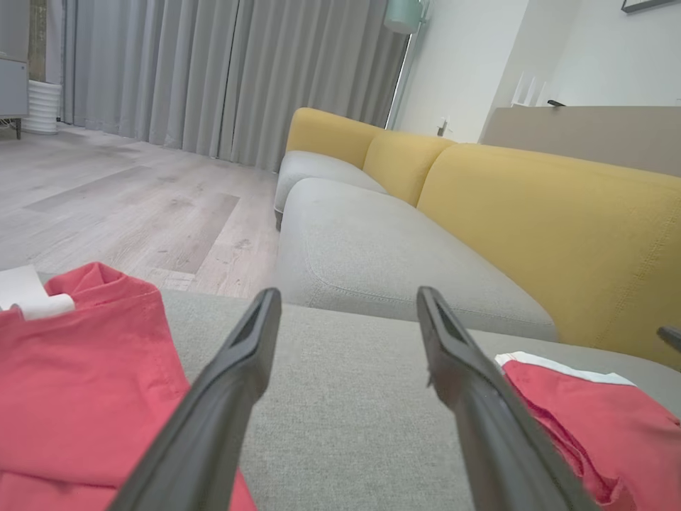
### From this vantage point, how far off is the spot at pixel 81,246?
approximately 115.9 cm

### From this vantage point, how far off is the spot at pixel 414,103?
approximately 284.6 cm

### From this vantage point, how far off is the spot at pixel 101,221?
approximately 138.6 cm

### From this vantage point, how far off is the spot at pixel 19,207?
approximately 131.2 cm

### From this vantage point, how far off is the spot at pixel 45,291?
approximately 21.6 cm

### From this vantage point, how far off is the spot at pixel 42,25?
approximately 236.6 cm

